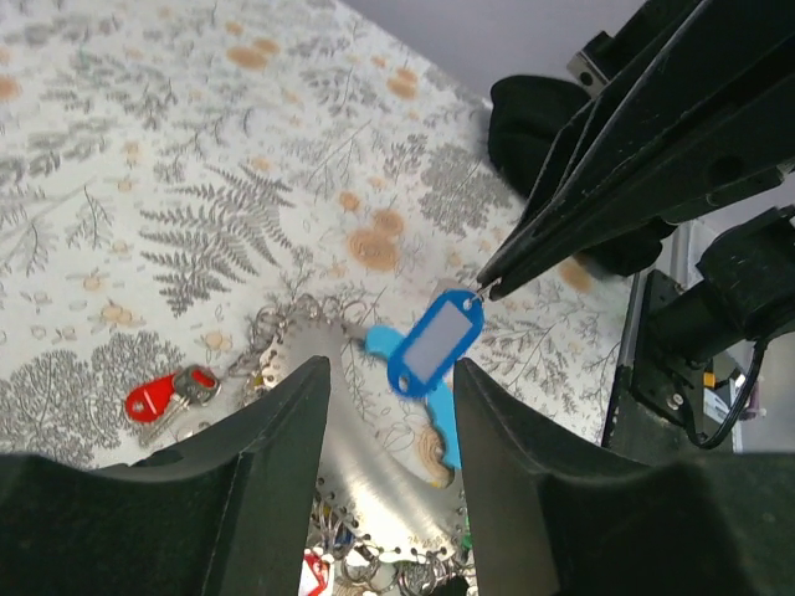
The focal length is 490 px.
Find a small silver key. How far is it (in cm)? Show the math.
Location: (196, 385)
Edge pixels: (143, 430), (210, 372)
Size in pixels = sqrt((210 - 143)^2 + (430 - 372)^2) = 89 px
Real size: about 4.6 cm
Depth = focal length * real size / size in pixels = 490 * 4.6 / 89 = 25.3 cm
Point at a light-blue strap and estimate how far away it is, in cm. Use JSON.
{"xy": [381, 340], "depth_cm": 34.2}
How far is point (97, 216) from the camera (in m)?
0.32
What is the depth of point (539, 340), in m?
0.41
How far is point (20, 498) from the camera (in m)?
0.03
